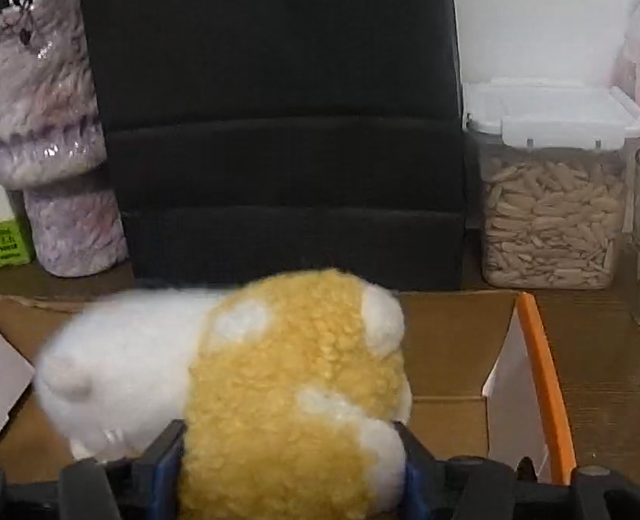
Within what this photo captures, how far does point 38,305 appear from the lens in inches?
12.46

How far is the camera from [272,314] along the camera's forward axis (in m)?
0.133

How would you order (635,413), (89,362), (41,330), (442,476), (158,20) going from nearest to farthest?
(442,476)
(89,362)
(635,413)
(41,330)
(158,20)

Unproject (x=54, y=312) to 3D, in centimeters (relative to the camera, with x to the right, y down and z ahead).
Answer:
(-15.7, 3.0, 32.0)

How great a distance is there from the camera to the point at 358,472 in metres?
0.104

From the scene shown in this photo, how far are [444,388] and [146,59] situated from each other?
285 mm

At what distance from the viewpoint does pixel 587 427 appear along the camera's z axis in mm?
275

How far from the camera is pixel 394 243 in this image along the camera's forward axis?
1.270 ft

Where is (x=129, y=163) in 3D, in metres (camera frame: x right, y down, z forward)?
(-0.139, -0.072, 0.410)

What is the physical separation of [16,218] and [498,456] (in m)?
0.468

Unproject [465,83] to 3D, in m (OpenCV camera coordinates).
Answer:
(0.115, -0.139, 0.433)

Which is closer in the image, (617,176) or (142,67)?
(617,176)

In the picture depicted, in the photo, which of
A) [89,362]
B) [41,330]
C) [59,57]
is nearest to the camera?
[89,362]

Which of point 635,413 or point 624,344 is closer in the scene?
point 635,413

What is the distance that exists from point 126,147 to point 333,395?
13.35 inches

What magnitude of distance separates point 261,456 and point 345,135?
0.283 m

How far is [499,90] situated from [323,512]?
1.195 feet

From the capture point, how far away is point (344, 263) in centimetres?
40.4

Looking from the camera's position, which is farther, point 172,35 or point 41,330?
point 172,35

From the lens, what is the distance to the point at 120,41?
36.7 cm

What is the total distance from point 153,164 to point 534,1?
0.309 m

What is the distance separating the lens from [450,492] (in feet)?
0.309

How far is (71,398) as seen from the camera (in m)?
0.144
